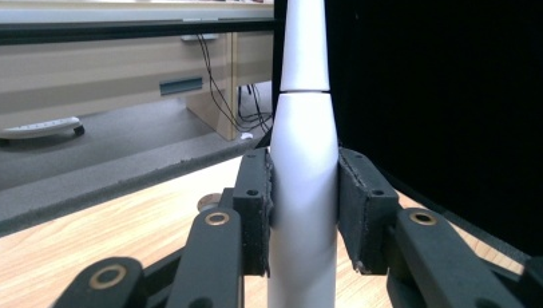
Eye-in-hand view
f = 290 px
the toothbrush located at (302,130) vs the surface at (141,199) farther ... The surface at (141,199)
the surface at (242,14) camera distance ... 51.9 inches
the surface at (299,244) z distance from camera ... 3.7 inches
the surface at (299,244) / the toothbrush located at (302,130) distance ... 1.5 inches
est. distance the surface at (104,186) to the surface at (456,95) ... 53.9 inches
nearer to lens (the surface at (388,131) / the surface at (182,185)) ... The surface at (182,185)
